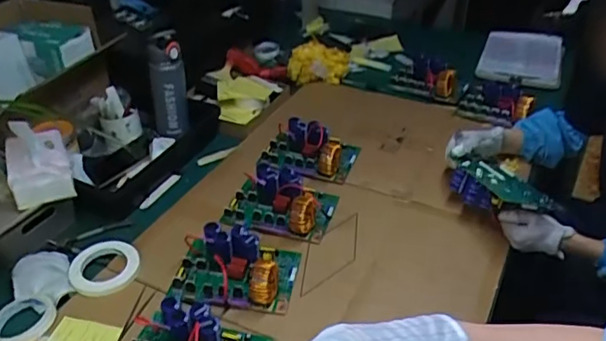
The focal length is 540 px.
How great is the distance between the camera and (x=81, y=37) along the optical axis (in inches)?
45.46

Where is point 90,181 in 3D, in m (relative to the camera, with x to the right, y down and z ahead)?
(-0.391, 0.020, 1.008)

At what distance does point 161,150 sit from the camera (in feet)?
3.535

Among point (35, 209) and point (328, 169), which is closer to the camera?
point (35, 209)

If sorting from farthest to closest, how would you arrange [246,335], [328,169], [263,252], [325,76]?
1. [325,76]
2. [328,169]
3. [263,252]
4. [246,335]

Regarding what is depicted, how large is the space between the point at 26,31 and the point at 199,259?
0.674 m

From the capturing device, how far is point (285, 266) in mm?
915

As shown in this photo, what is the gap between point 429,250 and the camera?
0.955 m

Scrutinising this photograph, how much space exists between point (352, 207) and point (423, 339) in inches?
27.37

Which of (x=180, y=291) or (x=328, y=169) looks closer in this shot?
(x=180, y=291)

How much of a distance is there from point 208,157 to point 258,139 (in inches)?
4.54

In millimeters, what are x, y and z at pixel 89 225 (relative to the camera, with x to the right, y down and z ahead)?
(-392, 101, 1006)

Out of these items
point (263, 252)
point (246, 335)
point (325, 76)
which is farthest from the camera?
point (325, 76)

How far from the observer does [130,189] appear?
1.056m

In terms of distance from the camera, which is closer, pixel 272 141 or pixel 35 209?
pixel 35 209

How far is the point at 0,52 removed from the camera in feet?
3.651

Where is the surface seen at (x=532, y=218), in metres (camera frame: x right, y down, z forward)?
(0.391, 0.081, 0.917)

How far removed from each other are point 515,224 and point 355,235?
27.9 cm

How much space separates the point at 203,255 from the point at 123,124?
1.334ft

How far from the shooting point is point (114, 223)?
1020 millimetres

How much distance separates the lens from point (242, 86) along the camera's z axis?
1319 millimetres

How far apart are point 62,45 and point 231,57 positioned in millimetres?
412

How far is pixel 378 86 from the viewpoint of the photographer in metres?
1.488
